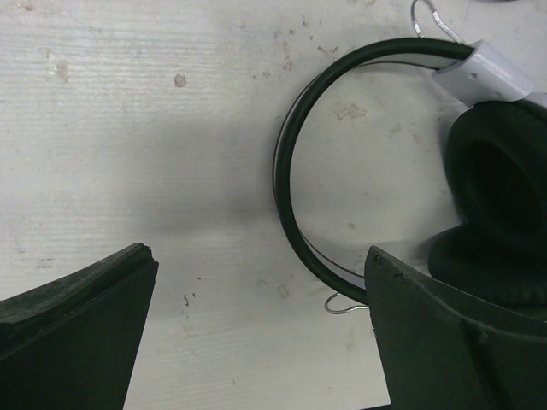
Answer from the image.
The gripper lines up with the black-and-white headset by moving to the right.
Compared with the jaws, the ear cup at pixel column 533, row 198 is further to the right in the image.
